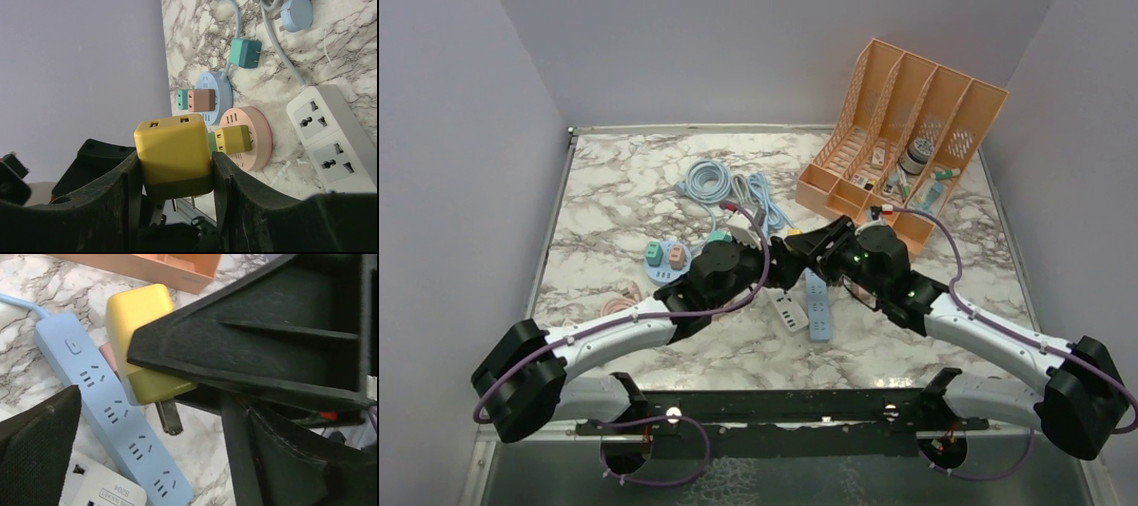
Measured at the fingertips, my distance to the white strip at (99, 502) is 16.5 cm.
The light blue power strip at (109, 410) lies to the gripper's left.
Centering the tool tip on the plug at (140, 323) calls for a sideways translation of 0.2 cm to the left.
